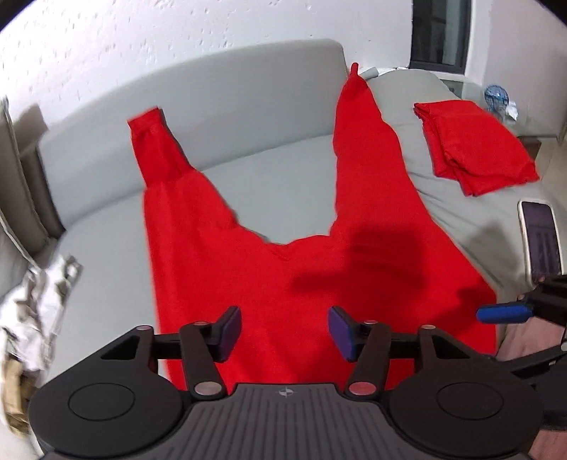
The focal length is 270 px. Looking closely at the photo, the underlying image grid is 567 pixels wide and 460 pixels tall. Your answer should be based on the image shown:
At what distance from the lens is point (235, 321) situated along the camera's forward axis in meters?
0.114

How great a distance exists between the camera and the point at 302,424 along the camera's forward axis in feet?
0.146

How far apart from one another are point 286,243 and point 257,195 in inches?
4.78

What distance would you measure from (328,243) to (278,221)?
0.086m

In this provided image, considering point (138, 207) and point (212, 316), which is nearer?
point (212, 316)

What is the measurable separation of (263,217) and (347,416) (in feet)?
1.202

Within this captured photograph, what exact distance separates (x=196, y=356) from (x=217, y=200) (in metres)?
0.379

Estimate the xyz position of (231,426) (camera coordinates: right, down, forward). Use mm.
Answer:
(-12, 38, 43)

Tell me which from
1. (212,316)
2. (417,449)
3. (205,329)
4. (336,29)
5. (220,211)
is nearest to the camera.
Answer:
(417,449)

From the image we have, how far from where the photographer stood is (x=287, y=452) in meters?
0.037

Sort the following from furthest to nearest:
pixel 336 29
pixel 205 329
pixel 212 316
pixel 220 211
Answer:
pixel 336 29 → pixel 220 211 → pixel 212 316 → pixel 205 329

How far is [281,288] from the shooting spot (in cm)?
31.1

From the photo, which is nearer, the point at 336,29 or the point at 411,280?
the point at 411,280

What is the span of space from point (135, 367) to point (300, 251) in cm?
29.4

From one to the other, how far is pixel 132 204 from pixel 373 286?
470mm

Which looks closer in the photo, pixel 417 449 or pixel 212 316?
pixel 417 449

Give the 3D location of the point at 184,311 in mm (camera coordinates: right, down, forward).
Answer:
(-127, 85, 294)

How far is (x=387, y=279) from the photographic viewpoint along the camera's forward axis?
30.0cm

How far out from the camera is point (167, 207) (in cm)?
42.6

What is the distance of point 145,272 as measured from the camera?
0.347m

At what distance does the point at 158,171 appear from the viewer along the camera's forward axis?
1.737 feet

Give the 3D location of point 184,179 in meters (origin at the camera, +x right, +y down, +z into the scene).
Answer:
(-0.208, -0.123, 0.484)

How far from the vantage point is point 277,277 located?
0.323 meters
